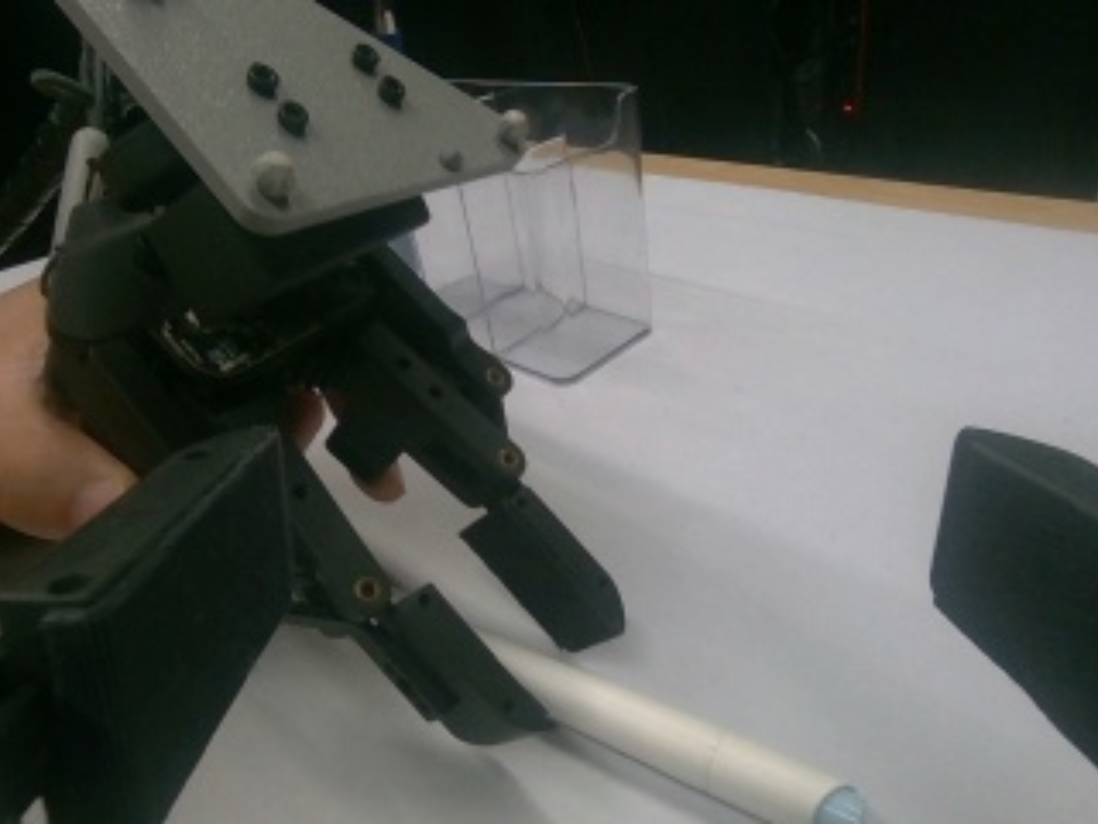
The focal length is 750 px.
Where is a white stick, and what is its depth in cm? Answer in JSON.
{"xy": [773, 787], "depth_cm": 14.2}
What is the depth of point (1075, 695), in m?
0.07
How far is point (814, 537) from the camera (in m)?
0.21
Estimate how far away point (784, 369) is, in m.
0.29
